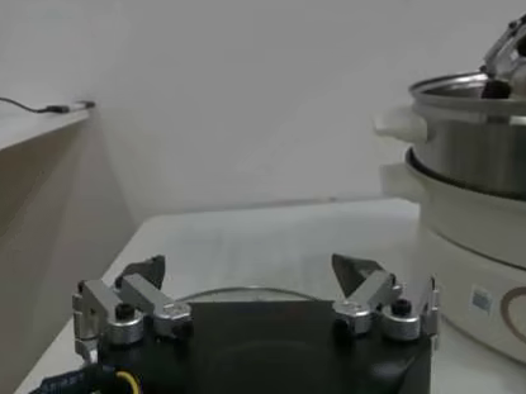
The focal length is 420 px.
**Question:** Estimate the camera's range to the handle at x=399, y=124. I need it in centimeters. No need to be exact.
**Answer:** That's 39 cm.

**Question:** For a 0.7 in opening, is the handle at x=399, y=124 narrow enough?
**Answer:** No

